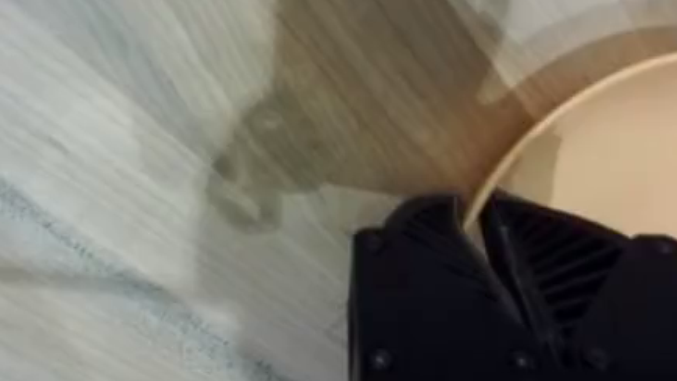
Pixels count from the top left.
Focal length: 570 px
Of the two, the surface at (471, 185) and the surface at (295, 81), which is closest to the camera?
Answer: The surface at (295, 81).
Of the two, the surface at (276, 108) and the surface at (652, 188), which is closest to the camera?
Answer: The surface at (276, 108).
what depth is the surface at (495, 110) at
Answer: Approx. 19.5 cm.
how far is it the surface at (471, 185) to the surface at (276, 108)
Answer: Approx. 7.7 cm.
